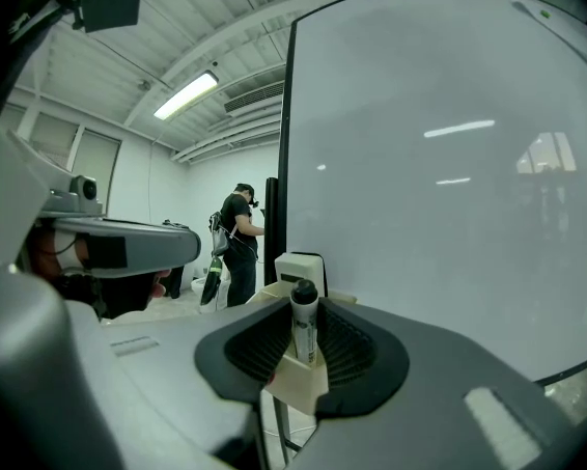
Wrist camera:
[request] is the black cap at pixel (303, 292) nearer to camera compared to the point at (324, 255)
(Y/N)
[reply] Y
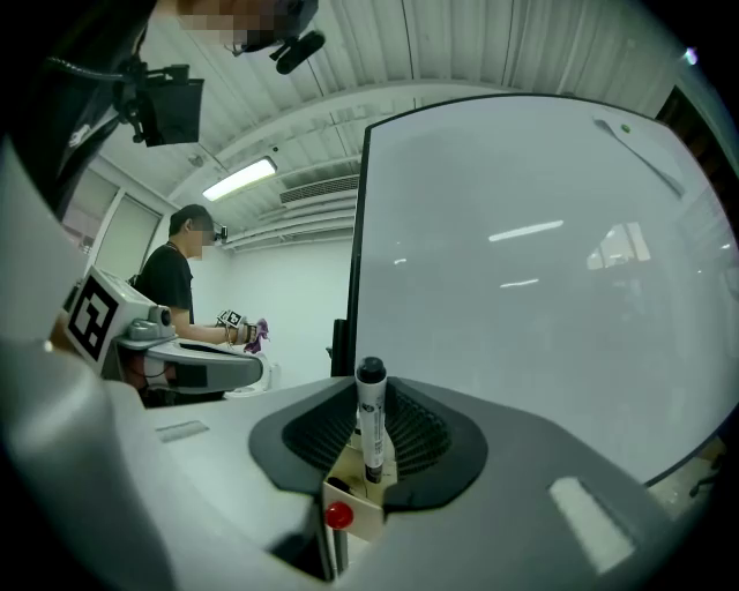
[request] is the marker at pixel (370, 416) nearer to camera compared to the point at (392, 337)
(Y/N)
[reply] Y
